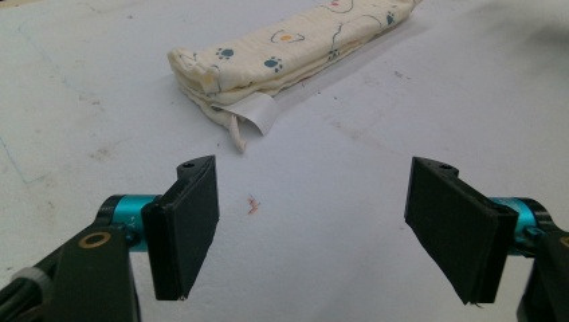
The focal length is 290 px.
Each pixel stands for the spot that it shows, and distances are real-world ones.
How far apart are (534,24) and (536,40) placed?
4.8cm

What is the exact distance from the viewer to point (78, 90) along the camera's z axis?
0.230 metres

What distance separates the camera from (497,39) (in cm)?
33.0

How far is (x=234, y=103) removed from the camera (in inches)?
8.27

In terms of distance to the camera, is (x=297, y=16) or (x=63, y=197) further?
(x=297, y=16)

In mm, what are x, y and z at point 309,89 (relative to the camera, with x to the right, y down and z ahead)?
(21, -61, 248)

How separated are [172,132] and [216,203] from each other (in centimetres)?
12.4

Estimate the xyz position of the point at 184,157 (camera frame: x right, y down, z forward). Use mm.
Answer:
(-66, -2, 192)

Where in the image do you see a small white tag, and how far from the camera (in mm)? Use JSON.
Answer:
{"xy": [252, 113], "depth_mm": 207}

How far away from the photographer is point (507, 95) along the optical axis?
0.854 feet

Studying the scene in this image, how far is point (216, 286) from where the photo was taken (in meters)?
0.142

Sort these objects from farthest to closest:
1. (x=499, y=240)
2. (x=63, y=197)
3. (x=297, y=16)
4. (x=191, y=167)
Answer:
(x=297, y=16) → (x=63, y=197) → (x=191, y=167) → (x=499, y=240)

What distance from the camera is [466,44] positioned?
316 mm

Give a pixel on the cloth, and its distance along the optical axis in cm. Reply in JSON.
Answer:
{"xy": [295, 46], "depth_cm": 24.1}

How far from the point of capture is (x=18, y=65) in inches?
9.74

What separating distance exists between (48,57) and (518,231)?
1.130 feet

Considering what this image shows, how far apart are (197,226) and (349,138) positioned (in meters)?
0.152

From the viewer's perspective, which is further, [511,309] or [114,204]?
[511,309]

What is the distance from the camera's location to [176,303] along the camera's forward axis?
0.136 meters
